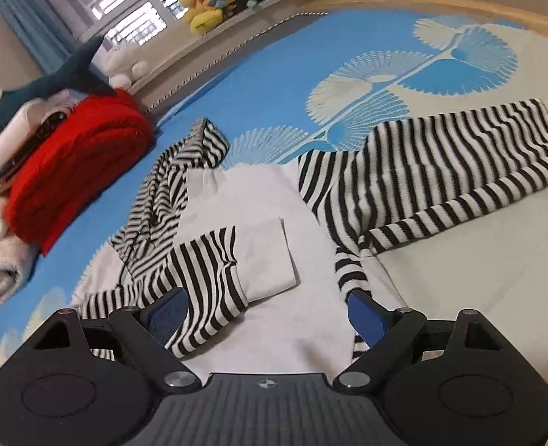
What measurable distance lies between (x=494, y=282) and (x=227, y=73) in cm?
97.8

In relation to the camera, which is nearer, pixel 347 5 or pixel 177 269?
pixel 177 269

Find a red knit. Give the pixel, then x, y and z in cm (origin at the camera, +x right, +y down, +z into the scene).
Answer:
(77, 168), at (-57.2, -15.9, 71.3)

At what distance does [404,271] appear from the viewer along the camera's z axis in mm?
245

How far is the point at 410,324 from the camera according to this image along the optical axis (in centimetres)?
8.1

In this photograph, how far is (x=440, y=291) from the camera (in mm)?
217

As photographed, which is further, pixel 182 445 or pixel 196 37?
pixel 196 37

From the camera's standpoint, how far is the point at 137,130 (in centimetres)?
76.5

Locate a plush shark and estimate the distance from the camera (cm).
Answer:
(61, 81), 71.5 cm

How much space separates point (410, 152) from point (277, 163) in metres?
0.205

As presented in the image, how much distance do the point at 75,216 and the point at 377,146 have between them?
91.6 cm

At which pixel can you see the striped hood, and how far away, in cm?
(176,172), 48.2 cm

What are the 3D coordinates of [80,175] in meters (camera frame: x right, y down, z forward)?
(-0.574, -0.143, 0.733)

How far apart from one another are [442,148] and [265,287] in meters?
0.255

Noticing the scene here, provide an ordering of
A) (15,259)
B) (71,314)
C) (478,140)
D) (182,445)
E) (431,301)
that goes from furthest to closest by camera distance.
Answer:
1. (15,259)
2. (478,140)
3. (431,301)
4. (71,314)
5. (182,445)

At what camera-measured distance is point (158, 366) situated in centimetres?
6.0

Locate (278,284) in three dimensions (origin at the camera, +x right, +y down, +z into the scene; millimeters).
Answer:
(4, 63, 298)

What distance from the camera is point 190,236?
39.9 centimetres

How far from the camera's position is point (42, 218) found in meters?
0.740

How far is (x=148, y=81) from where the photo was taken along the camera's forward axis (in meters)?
1.097

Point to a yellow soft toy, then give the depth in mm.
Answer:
(208, 6), 1092 mm
